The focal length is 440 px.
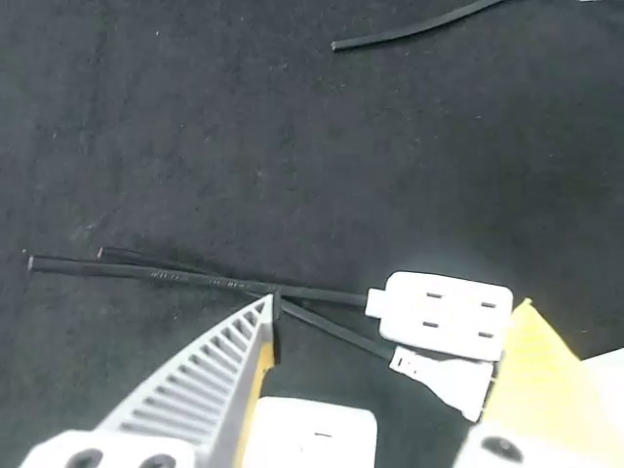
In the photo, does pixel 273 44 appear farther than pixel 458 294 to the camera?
Yes

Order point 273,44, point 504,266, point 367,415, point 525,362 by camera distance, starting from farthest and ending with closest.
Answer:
point 273,44, point 504,266, point 367,415, point 525,362

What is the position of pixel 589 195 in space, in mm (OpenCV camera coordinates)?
(138, -16, 214)

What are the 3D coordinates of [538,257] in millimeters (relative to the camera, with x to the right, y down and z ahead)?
(109, 13, 206)

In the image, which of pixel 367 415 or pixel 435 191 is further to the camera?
pixel 435 191

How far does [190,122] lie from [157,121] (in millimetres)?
16

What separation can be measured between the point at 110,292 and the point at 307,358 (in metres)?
0.09

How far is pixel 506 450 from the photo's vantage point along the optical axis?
0.231 feet

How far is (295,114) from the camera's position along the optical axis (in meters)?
0.22

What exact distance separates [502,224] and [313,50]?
0.13 meters

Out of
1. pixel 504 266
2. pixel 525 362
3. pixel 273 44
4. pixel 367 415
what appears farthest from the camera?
pixel 273 44

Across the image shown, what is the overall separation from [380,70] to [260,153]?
0.07 metres

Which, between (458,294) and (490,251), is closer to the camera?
(458,294)

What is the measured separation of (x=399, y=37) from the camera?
22.8cm

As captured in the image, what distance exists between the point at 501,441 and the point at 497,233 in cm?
15.2

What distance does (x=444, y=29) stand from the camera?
0.757 feet

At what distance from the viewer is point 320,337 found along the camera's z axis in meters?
0.19

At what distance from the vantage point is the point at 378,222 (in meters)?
0.21

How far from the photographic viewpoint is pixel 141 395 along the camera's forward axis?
8.4 cm

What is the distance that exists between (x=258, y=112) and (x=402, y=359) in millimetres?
131

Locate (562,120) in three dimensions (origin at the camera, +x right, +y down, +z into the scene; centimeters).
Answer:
(13.0, -5.4, 22.2)

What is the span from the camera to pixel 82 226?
198 mm

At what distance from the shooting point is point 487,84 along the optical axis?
0.23m
